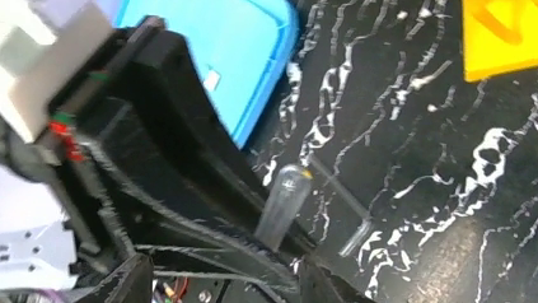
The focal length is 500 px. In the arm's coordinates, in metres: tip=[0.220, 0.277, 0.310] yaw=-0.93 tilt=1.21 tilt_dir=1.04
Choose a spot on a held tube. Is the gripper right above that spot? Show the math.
Held tube: at (282, 203)
Going straight down, the gripper lands at: (531, 276)
Gap right in the picture ~ -0.014 m
Gap up in the picture ~ 0.025 m
Picture right, in the arm's axes = (cos(yaw), sin(yaw)) = (cos(-0.93), sin(-0.93)) = (0.598, -0.802)
Picture up, in the arm's axes = (-sin(yaw), cos(yaw)) = (0.802, 0.598)
Move = gap right * picture right + gap up * picture up = -0.014 * (0.598, -0.802) + 0.025 * (0.802, 0.598) = (0.012, 0.026) m
Goal = tip + move = (0.220, 0.277) + (0.012, 0.026) = (0.232, 0.303) m
Distance to move = sqrt(0.012**2 + 0.026**2) = 0.029 m
Lined up (within 0.02 m)? 0.029 >= 0.02, so no
